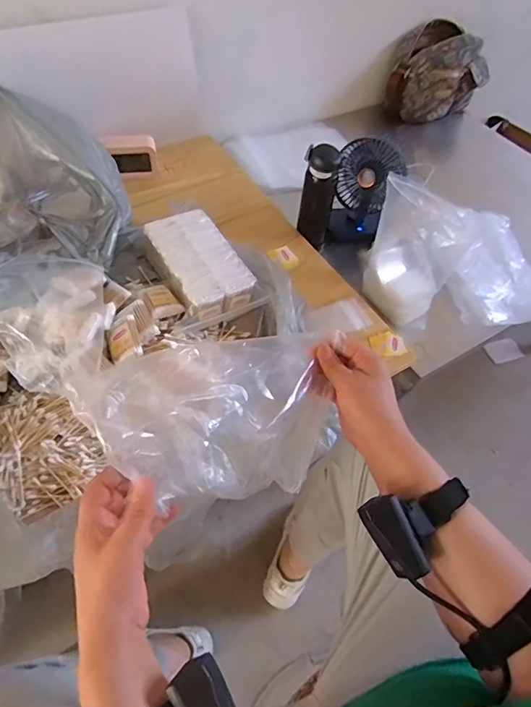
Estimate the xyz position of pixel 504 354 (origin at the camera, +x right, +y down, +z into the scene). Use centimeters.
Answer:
(78.1, 0.4, 149.8)

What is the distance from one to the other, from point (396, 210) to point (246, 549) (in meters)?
0.83

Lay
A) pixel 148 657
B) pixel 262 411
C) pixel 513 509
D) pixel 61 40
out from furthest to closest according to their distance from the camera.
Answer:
pixel 513 509 > pixel 61 40 > pixel 262 411 > pixel 148 657

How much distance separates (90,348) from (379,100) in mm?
1291

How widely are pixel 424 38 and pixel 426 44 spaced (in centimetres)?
1.7

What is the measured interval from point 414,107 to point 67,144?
3.605 ft

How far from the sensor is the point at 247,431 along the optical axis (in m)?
0.45

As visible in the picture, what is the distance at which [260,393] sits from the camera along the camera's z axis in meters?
0.46

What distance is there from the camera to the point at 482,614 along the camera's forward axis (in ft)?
1.25

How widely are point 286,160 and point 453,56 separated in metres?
0.57

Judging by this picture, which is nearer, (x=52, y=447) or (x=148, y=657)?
(x=148, y=657)

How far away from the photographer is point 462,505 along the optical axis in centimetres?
41.7

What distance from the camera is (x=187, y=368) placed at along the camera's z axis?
656 millimetres

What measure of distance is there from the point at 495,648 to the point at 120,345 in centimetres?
57.5

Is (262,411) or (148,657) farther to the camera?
(262,411)

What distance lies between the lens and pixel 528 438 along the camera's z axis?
1318mm

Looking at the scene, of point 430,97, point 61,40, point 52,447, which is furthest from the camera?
point 430,97

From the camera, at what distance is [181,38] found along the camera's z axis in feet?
3.47

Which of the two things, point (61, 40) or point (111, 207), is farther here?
point (61, 40)

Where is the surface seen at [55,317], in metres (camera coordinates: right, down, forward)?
(-0.314, -0.054, 0.686)

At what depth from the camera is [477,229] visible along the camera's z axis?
102.3cm

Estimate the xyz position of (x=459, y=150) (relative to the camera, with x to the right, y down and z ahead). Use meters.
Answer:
(0.656, -0.688, 1.555)

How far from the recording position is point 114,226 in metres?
0.79
